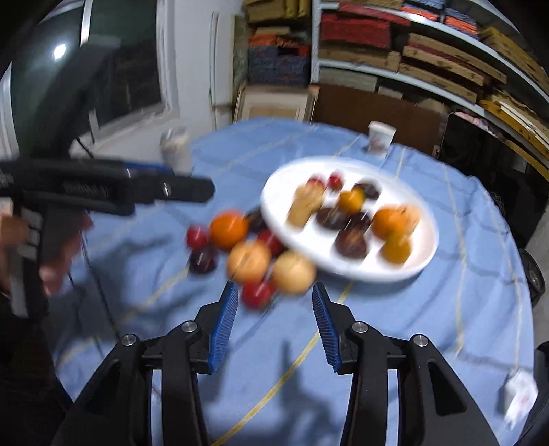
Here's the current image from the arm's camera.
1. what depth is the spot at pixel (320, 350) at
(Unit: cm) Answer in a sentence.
The spot at pixel (320, 350) is at a depth of 17 cm.
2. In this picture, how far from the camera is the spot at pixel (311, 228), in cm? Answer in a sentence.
The distance from the camera to the spot at pixel (311, 228) is 27 cm.
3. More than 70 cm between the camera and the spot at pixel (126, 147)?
Yes
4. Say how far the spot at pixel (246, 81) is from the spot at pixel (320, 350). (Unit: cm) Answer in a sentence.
The actual distance between the spot at pixel (246, 81) and the spot at pixel (320, 350) is close to 191 cm.
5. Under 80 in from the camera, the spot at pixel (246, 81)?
Yes
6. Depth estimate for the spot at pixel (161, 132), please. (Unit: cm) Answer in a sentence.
The spot at pixel (161, 132) appears at a camera distance of 115 cm.
